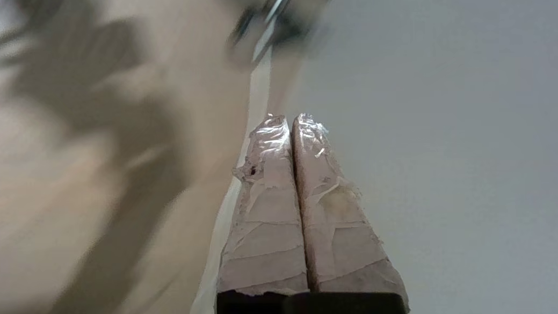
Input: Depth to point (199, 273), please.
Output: It's about 791 millimetres away.
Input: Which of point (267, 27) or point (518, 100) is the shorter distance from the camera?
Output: The nearer one is point (518, 100).
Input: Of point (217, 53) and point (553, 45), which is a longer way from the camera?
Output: Point (217, 53) is further.
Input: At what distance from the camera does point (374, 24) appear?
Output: Point (374, 24) sits about 571 millimetres away.
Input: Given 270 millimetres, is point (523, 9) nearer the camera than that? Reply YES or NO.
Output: NO.
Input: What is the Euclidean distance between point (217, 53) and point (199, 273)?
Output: About 505 millimetres.
